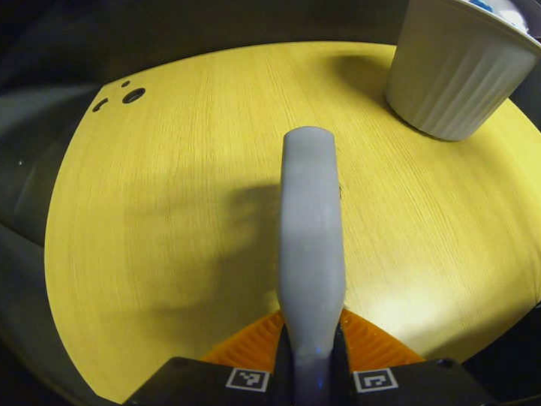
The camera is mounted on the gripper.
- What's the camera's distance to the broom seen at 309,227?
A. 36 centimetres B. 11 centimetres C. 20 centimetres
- B
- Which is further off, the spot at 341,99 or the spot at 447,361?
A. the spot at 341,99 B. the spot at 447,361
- A
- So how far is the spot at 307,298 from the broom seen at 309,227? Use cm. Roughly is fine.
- 4 centimetres
